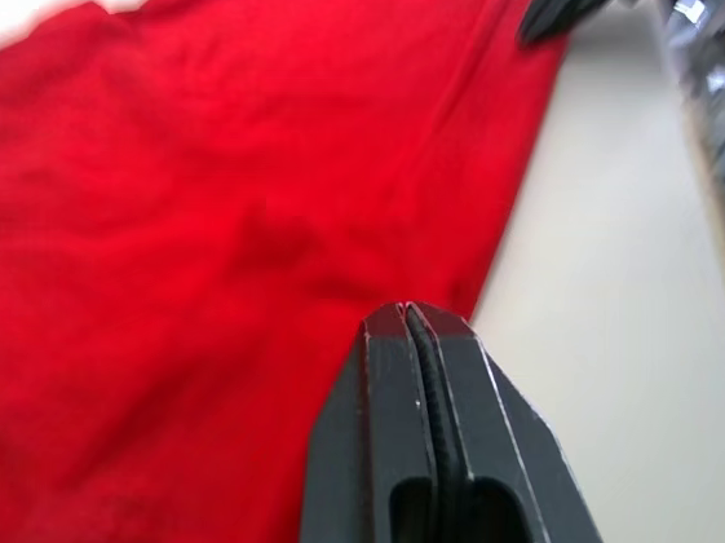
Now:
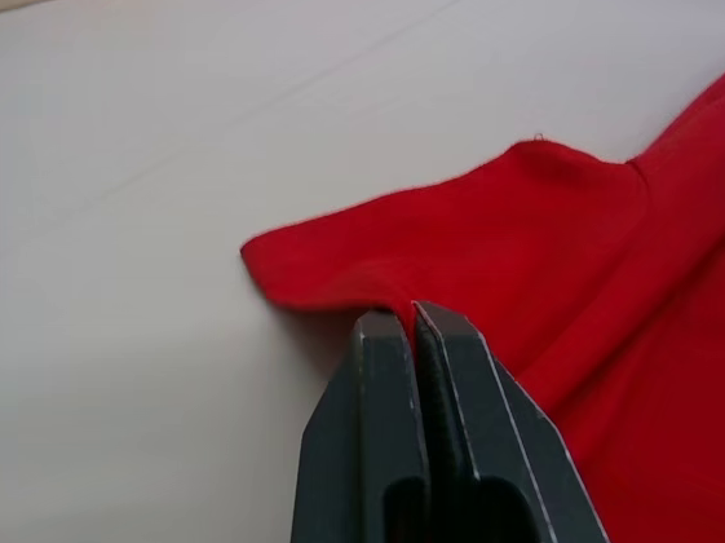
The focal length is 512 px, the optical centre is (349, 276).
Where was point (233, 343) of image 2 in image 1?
out of view
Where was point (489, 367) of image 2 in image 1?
on the gripper
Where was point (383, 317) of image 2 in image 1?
on the gripper
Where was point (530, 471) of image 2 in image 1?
on the gripper
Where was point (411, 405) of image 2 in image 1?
on the gripper
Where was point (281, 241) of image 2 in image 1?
out of view
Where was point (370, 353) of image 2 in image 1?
on the gripper
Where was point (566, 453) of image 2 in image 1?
on the gripper
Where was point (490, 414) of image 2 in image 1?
on the gripper
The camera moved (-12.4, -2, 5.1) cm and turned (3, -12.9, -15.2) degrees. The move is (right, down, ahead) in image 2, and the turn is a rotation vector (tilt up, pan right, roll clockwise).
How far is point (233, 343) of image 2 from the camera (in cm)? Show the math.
Match in image 1: out of view, so can't triangulate
Depth by eye ≈ 14.3 cm
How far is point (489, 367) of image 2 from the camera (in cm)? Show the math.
Match in image 1: it moves with the camera, so can't triangulate
Depth by eye ≈ 6.8 cm
